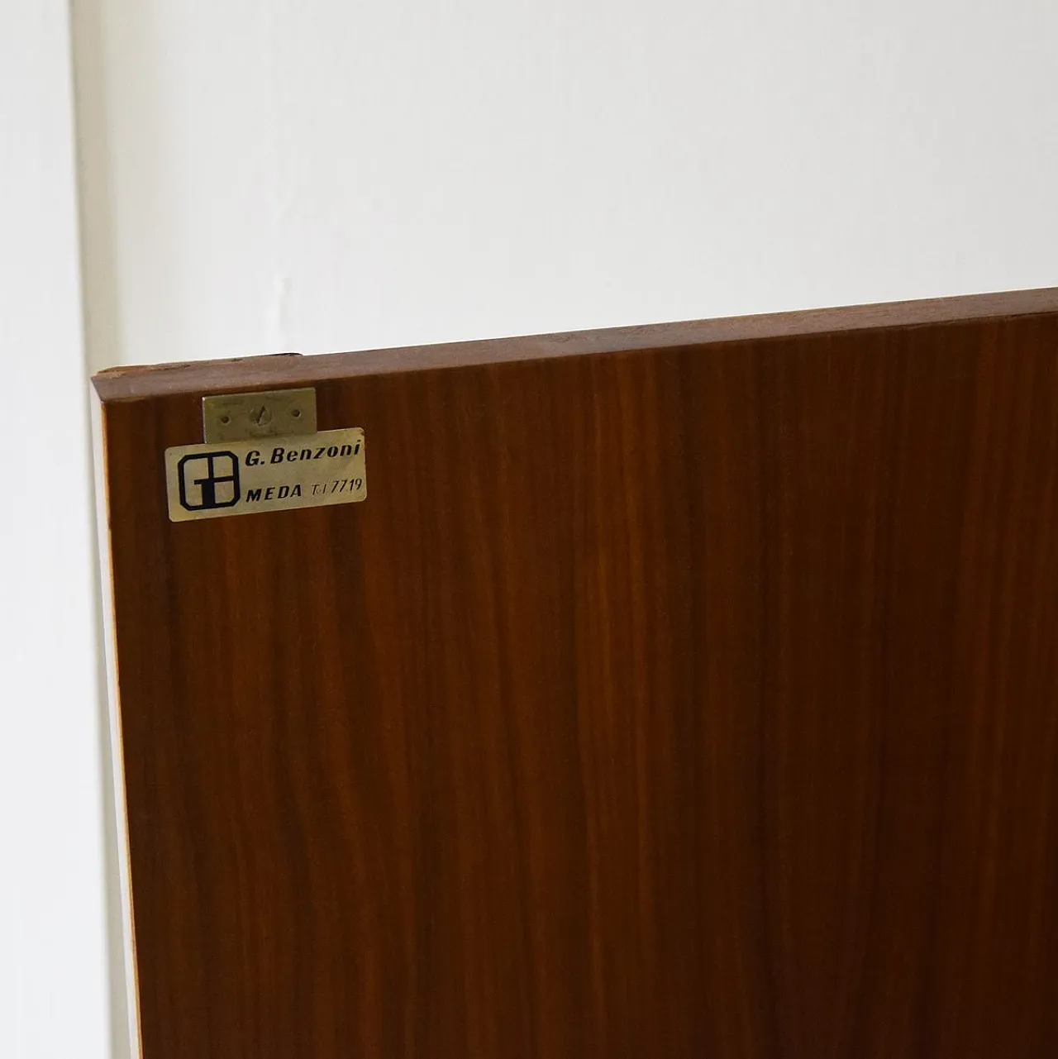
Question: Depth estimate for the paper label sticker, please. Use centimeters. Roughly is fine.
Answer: Roughly 50 cm from the viewpoint.

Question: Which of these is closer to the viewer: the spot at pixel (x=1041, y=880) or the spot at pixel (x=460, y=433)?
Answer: The spot at pixel (x=460, y=433) is nearer.

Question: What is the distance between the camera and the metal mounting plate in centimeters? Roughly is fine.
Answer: 49 cm.

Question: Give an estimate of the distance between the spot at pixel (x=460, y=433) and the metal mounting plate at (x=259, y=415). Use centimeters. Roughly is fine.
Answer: Just about 5 cm.

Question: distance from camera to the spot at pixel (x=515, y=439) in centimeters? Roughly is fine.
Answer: That's 51 cm.

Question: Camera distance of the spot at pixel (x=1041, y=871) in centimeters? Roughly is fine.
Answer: Close to 58 cm.

